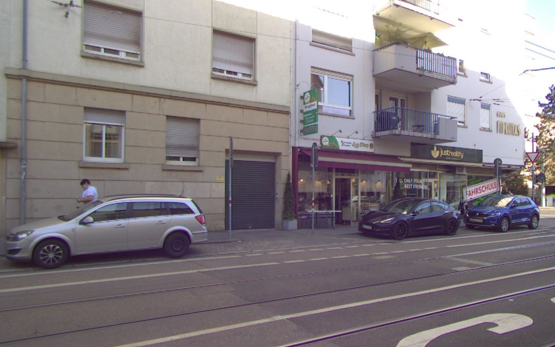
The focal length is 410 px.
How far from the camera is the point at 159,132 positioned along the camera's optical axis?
1419 centimetres

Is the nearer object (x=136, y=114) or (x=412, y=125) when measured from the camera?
(x=136, y=114)

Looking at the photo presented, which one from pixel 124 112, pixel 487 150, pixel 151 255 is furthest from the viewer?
pixel 487 150

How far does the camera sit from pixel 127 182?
1368cm

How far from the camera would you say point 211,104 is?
1510cm

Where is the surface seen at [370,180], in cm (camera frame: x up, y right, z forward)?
(-35, 461, 1991)

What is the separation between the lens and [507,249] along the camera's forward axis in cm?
1004

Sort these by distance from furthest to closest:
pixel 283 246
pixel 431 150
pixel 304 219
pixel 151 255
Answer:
1. pixel 431 150
2. pixel 304 219
3. pixel 283 246
4. pixel 151 255

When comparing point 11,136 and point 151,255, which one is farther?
point 11,136

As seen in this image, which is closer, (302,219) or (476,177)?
(302,219)

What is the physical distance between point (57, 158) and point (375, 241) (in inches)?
390

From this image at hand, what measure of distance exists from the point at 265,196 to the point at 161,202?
6.57 metres

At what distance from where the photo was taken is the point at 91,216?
9.61m

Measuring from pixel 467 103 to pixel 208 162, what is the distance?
51.6 feet

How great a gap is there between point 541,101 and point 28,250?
2574 inches

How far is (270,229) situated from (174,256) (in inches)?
218

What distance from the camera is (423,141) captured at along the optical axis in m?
20.8

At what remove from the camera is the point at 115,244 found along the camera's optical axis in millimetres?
9799

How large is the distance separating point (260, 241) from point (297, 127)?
6002 millimetres

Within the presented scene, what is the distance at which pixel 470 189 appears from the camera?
25.0 m

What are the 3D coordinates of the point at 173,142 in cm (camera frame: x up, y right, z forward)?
(103, -361, 1460)

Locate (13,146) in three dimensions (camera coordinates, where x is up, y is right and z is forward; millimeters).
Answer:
(731, -7440, 12209)

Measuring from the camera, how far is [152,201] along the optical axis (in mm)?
10384
